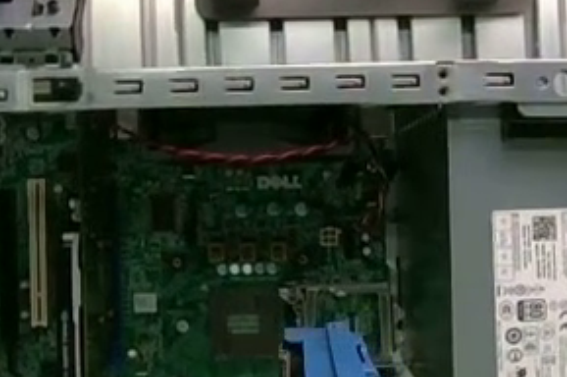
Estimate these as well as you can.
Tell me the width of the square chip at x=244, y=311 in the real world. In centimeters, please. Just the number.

4.2

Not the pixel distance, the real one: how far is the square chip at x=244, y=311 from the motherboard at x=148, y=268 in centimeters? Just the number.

6.2

